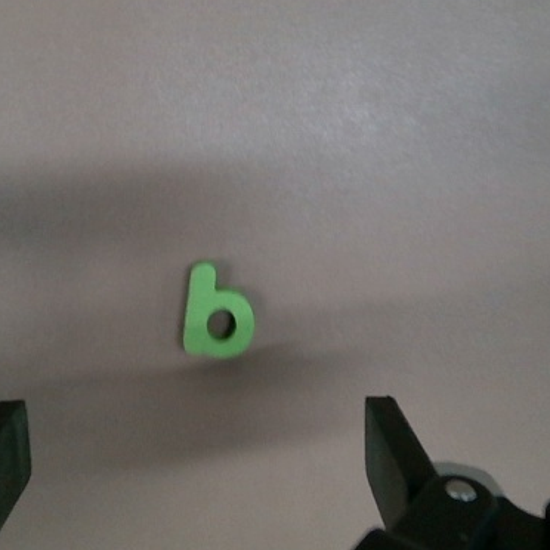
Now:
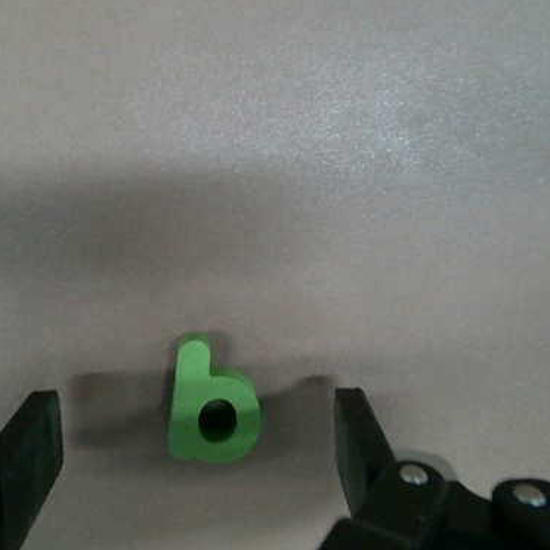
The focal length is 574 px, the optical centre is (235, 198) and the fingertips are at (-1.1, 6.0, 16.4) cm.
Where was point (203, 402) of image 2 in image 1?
[210, 310]
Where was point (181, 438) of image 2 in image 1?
[193, 338]
